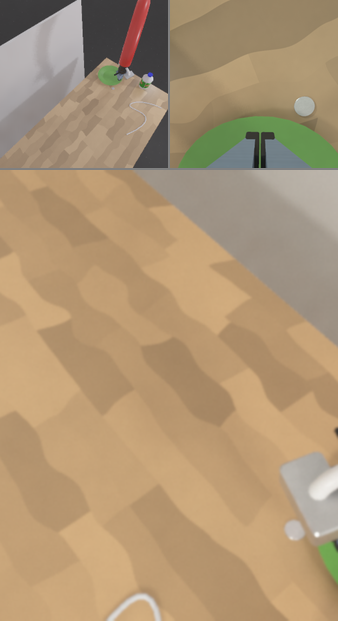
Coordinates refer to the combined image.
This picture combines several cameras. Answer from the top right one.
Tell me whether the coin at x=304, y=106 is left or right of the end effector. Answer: right
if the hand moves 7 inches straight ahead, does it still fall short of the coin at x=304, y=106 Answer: nope
